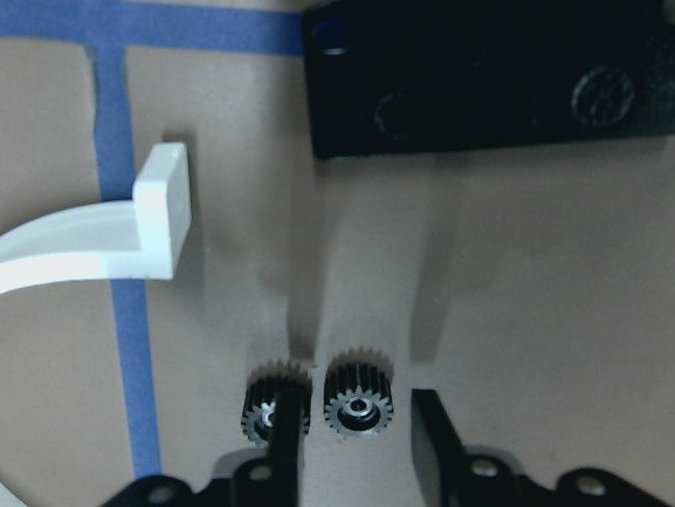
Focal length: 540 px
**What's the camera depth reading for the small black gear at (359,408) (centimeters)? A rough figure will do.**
17 cm

